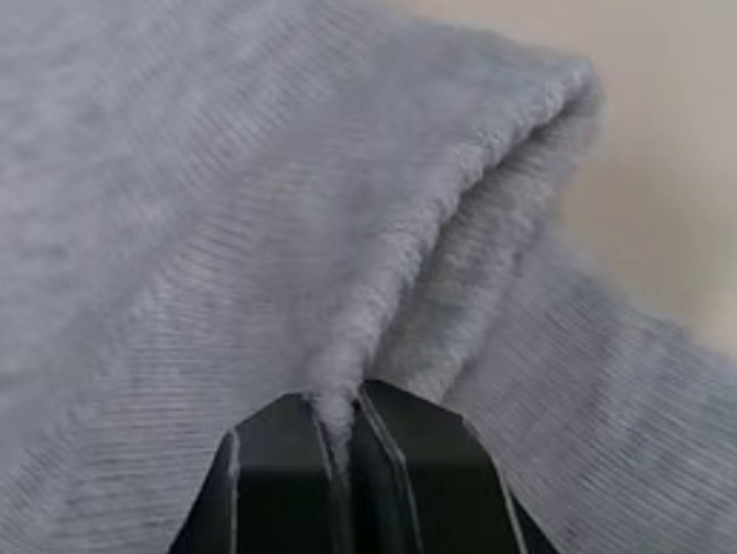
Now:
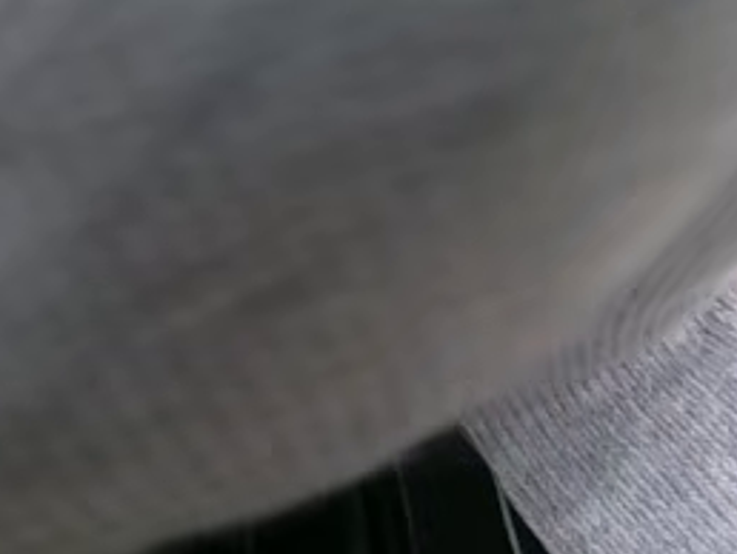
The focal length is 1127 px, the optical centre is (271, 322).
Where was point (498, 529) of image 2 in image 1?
on the gripper
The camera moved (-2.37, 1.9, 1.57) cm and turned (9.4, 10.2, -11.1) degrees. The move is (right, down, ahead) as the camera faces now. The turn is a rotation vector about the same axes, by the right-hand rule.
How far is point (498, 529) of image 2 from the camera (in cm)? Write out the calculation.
In image 1: it moves with the camera, so can't triangulate
Depth ≈ 6.7 cm
